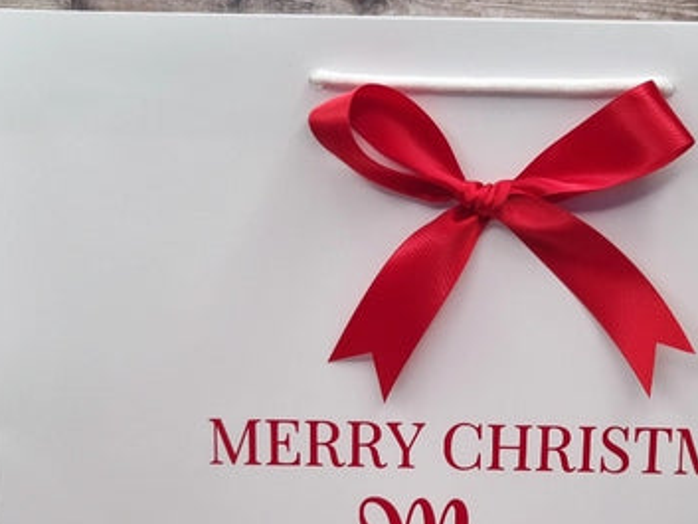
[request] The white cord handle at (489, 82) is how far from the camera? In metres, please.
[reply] I'd estimate 0.691 metres.
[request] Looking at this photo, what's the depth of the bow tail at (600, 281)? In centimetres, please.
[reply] Its depth is about 70.5 centimetres.
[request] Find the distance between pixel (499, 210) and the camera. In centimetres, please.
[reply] The camera is 69.8 centimetres from pixel (499, 210).
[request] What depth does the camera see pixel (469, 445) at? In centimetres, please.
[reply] Looks like 72.4 centimetres.
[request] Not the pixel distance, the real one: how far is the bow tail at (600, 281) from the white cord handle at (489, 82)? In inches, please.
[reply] Approximately 3.5 inches.
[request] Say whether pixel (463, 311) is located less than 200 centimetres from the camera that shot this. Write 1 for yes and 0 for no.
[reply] 1
